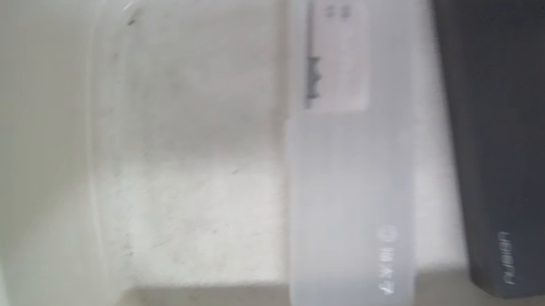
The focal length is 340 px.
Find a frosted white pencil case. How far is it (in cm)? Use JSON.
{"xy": [349, 162], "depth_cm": 22.5}
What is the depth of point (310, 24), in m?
0.229
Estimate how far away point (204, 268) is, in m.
0.233
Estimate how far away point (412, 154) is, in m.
0.221
